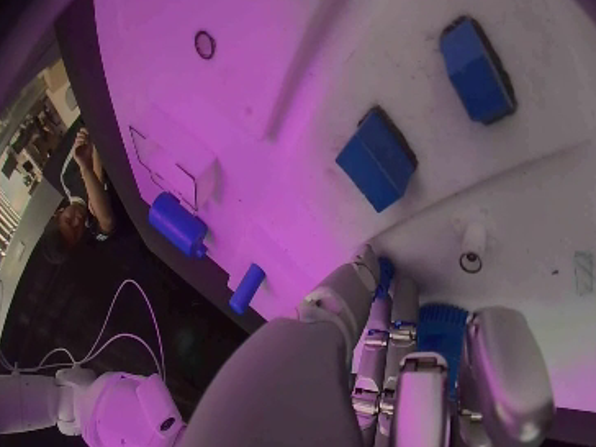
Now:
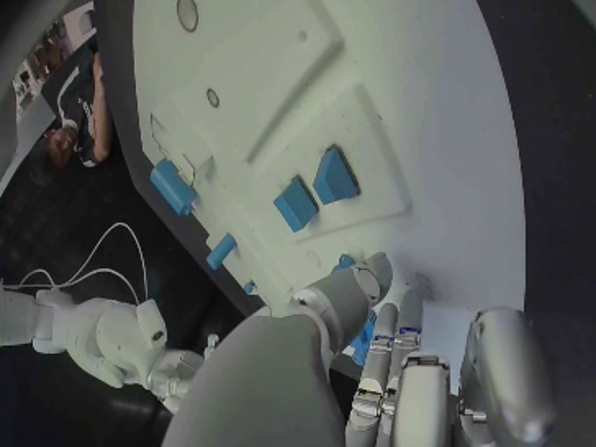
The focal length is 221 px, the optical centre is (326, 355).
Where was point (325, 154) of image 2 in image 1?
[430, 48]
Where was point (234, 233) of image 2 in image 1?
[261, 261]
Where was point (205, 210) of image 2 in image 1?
[221, 245]
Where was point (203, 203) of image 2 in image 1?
[217, 237]
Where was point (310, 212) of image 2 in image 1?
[399, 172]
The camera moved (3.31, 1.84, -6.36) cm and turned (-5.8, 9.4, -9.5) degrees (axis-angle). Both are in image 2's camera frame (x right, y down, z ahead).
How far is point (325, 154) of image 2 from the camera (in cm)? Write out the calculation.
Match in image 1: (430, 48)
Lens distortion: too large to triangulate
Depth by eye ~ 9.4 cm
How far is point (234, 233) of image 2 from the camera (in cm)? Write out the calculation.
Match in image 1: (261, 261)
Lens distortion: too large to triangulate
Depth by eye ~ 22.4 cm
